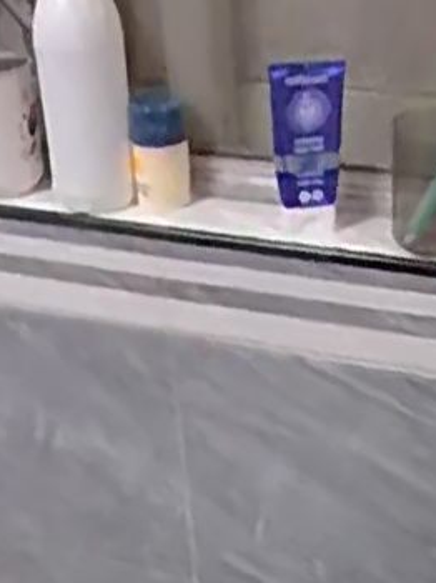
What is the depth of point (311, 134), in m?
0.87
